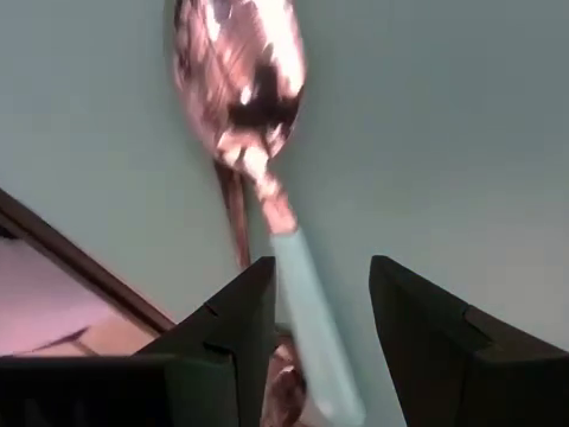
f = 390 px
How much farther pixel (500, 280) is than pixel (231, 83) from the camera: 2.1 cm.
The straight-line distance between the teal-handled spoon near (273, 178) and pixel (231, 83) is 3.0 cm.
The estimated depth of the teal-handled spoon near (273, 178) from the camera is 11.7 cm.
